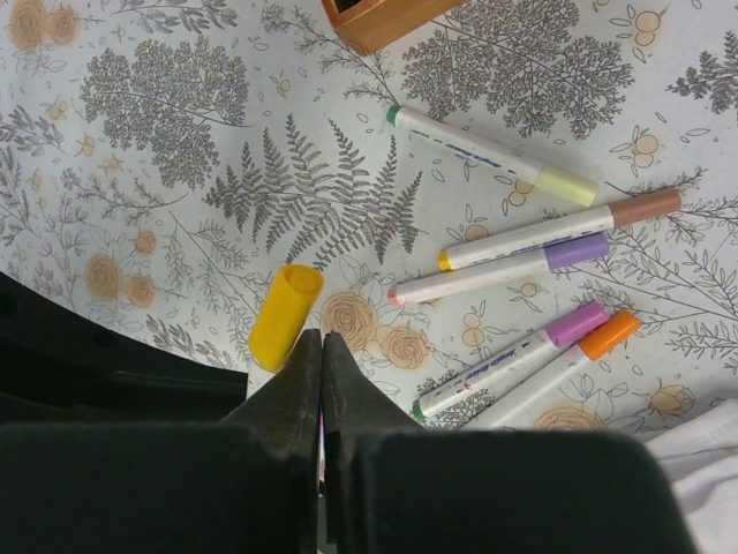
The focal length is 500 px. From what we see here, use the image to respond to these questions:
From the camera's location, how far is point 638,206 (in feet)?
0.863

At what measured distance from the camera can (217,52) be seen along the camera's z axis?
0.338 metres

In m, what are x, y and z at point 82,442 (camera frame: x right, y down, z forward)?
(-0.020, 0.011, 0.032)

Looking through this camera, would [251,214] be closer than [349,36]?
No

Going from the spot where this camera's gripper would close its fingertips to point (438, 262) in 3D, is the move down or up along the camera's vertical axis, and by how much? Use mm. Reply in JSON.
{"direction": "up", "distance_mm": 27}

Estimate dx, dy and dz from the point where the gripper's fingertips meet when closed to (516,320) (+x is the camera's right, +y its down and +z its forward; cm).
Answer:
(9.8, 0.6, 14.7)

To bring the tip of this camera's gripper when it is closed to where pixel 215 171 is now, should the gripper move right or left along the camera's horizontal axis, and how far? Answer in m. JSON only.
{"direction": "left", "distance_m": 0.096}

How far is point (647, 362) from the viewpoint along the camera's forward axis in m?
0.277

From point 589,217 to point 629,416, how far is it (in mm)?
111

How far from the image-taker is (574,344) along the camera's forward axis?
0.287m

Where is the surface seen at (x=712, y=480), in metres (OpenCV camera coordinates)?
(0.164, 0.098, 0.251)

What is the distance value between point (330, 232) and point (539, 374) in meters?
0.151

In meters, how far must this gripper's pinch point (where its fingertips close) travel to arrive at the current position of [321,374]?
0.032

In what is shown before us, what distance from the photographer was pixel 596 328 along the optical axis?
27.9 cm

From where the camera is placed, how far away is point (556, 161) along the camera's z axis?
281 millimetres

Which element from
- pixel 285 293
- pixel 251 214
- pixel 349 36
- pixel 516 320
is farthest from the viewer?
pixel 251 214

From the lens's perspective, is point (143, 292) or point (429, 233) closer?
point (429, 233)

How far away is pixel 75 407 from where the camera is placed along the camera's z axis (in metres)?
0.142

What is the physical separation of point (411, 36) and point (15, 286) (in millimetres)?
250

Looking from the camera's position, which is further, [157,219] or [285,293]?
[157,219]

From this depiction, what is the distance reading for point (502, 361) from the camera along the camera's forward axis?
0.953 feet

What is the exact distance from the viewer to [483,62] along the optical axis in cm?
28.7

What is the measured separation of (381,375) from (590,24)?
229 millimetres

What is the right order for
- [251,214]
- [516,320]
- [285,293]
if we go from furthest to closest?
1. [251,214]
2. [516,320]
3. [285,293]

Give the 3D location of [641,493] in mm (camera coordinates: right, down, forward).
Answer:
(17, 14, 33)

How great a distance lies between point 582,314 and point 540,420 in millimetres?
68

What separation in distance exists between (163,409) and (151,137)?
26.3 cm
